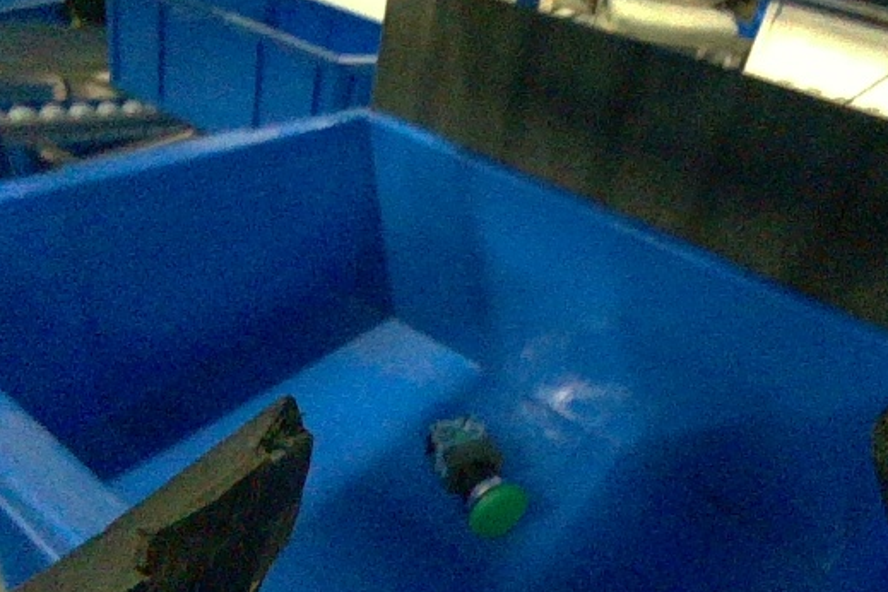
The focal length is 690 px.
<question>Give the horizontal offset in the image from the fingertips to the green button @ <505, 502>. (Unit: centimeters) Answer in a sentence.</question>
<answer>The lateral move that lines the hand up with the green button @ <505, 502> is 3 centimeters to the left.</answer>
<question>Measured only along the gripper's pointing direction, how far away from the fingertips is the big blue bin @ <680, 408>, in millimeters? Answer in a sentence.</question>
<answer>Along the tool axis, the big blue bin @ <680, 408> sits beyond the tool tip by 282 millimeters.</answer>
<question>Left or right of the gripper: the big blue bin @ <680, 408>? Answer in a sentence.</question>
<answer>Relative to the gripper, the big blue bin @ <680, 408> is on the right.</answer>
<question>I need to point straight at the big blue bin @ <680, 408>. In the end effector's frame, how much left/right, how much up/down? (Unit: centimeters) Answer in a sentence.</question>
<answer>In the gripper's frame, pointing the fingers straight at the big blue bin @ <680, 408> calls for a shift of 9 centimeters to the right and 25 centimeters down.</answer>
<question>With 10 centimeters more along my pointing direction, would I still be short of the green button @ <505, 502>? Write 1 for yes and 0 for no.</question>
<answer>1</answer>
